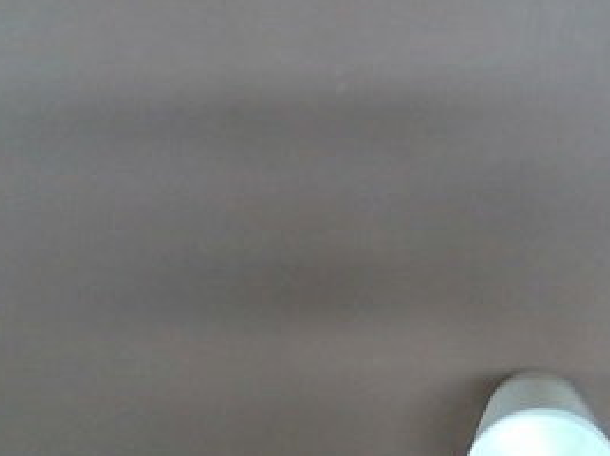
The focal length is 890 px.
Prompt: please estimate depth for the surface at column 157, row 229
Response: The camera is 53 cm from the surface at column 157, row 229.

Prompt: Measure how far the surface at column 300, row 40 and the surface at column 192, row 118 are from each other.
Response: I'd say 8 cm.

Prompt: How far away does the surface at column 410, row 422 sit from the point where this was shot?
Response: The surface at column 410, row 422 sits about 51 cm away.

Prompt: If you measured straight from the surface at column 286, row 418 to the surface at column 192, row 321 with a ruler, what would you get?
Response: About 8 cm apart.

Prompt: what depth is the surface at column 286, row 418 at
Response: The surface at column 286, row 418 sits about 53 cm away.

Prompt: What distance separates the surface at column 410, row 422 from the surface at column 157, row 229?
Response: roughly 18 cm

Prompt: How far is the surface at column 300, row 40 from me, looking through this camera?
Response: The surface at column 300, row 40 sits about 49 cm away.

